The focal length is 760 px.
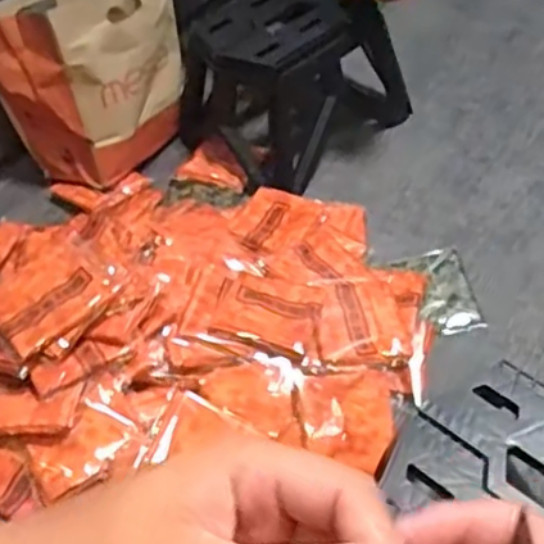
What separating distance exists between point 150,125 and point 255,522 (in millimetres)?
1110

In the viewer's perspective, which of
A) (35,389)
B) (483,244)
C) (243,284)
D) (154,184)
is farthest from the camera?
(154,184)

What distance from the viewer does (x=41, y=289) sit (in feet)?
2.98

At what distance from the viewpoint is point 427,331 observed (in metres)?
1.01

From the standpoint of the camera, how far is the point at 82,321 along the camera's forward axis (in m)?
0.89

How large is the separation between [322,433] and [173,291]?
26.9 centimetres

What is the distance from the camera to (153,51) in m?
1.23

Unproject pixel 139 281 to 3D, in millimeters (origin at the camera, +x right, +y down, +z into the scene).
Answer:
(-161, 12, 926)

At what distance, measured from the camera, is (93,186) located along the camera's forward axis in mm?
1256

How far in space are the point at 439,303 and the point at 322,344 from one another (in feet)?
0.64

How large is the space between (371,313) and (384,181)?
0.32 m

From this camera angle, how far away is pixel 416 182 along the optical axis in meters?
1.23

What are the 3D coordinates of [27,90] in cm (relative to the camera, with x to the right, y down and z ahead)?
(-38.5, -28.6, 120.2)

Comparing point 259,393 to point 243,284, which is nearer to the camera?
point 259,393

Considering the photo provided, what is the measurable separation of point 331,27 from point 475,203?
0.35 meters

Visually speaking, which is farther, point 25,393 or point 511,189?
point 511,189

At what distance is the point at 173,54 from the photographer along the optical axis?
127.6cm

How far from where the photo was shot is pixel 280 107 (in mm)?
1160

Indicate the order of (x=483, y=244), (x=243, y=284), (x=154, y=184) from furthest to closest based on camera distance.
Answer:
(x=154, y=184) → (x=483, y=244) → (x=243, y=284)

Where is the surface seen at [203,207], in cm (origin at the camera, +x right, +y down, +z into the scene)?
(-10.6, -10.1, 117.6)

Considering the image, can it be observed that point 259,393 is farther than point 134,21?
No

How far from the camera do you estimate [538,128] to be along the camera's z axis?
1.27 metres

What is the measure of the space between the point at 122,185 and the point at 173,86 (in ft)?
0.65
